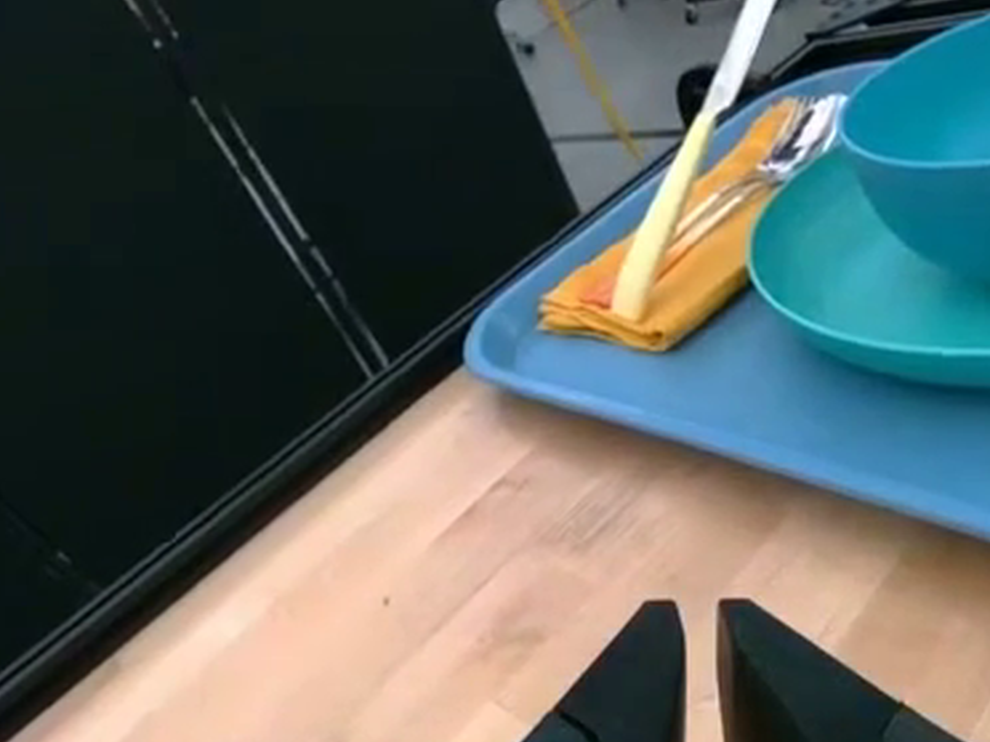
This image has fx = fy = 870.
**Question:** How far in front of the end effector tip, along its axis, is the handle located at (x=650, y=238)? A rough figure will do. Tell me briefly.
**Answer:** The handle located at (x=650, y=238) is 0.37 m ahead.

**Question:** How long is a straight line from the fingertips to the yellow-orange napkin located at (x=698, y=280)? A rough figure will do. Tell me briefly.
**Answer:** Something like 0.35 m.

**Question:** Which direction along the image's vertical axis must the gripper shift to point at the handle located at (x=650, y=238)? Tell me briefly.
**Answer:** That's a move up.

